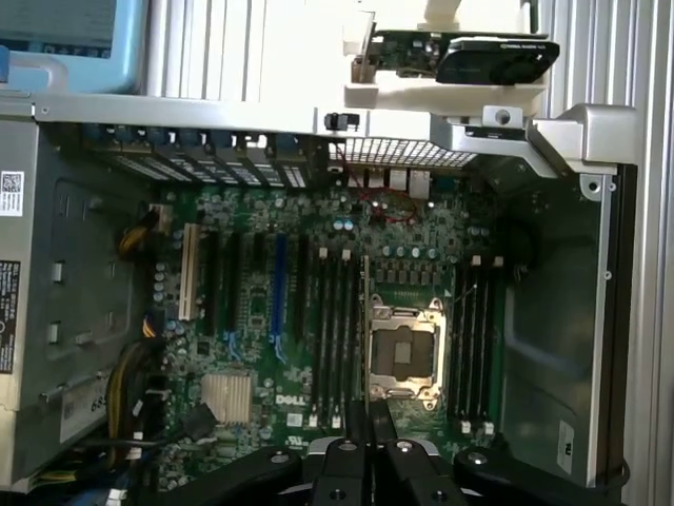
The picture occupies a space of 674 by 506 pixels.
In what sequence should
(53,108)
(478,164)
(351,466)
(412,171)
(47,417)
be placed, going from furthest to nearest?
(412,171)
(478,164)
(47,417)
(53,108)
(351,466)

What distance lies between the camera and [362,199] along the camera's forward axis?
0.38 m

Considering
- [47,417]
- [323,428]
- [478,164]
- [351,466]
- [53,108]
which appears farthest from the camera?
[323,428]

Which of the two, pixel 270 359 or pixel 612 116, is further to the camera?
pixel 270 359

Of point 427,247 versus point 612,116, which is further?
point 427,247

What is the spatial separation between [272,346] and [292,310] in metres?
0.04

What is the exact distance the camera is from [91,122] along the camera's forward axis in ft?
0.76

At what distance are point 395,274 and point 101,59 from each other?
0.32 m

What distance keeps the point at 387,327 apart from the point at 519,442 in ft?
0.47

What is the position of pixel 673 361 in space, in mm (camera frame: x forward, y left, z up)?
(394, -324, -99)

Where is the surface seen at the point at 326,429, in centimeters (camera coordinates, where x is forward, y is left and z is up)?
(37.6, 0.8, -15.6)

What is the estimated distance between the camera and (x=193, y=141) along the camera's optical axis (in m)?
0.27

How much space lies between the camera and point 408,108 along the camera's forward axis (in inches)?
15.76

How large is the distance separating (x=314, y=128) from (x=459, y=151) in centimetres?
8.8

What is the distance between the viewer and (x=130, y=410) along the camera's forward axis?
0.31 meters

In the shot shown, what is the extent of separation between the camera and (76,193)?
0.890 ft

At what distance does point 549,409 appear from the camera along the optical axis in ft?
0.96

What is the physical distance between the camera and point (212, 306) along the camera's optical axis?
37.8cm

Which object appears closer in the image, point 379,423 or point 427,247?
point 379,423

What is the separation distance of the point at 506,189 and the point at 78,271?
312mm

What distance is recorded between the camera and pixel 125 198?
33.6 cm

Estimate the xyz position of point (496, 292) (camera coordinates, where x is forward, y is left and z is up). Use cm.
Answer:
(37.9, -14.7, -3.2)

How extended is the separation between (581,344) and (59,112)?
1.106ft
